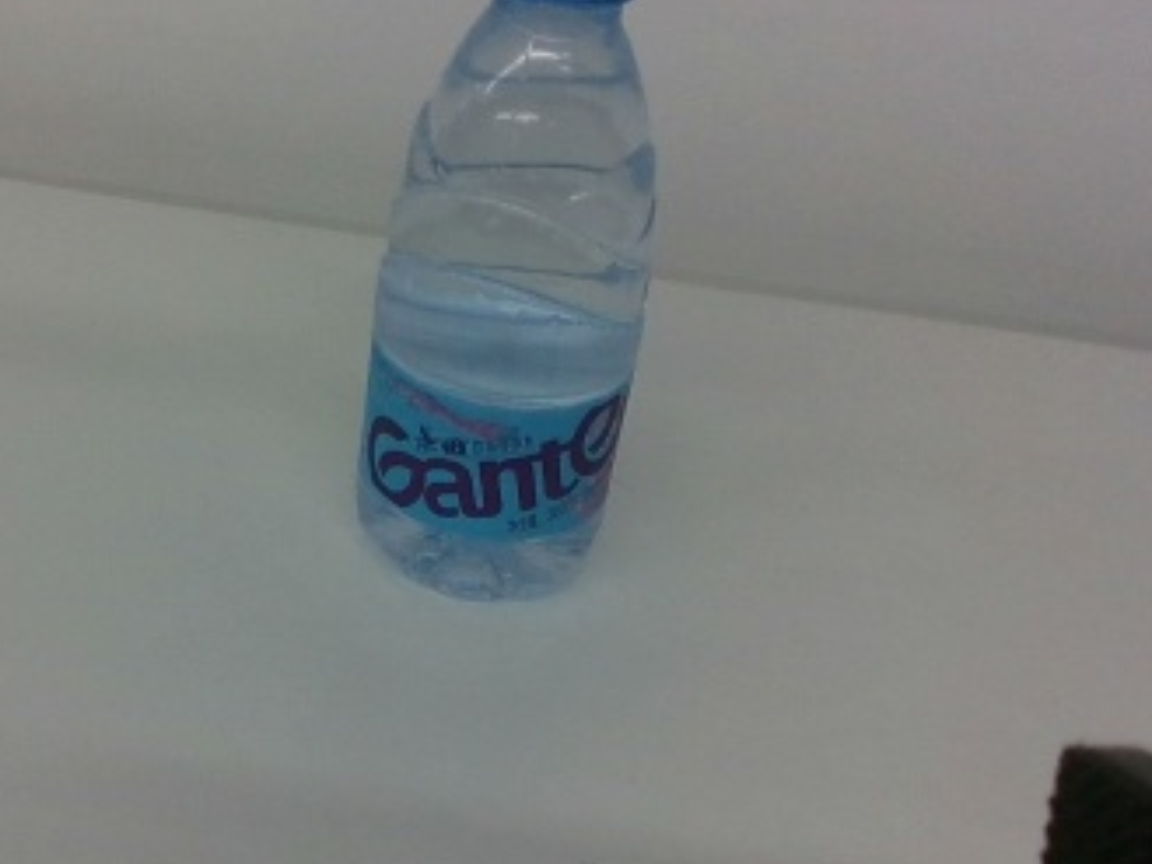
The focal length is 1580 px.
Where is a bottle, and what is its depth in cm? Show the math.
Position in the image: (512, 285)
Edge pixels: (392, 230), (645, 261)
Size in pixels = sqrt((645 - 392)**2 + (261 - 230)**2) = 255 px
True size ~ 5.7 cm
Depth = focal length * true size / size in pixels = 1580 * 5.7 / 255 = 35.3 cm
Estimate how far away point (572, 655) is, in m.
0.385
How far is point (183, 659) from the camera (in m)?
0.368
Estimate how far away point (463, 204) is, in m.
0.338
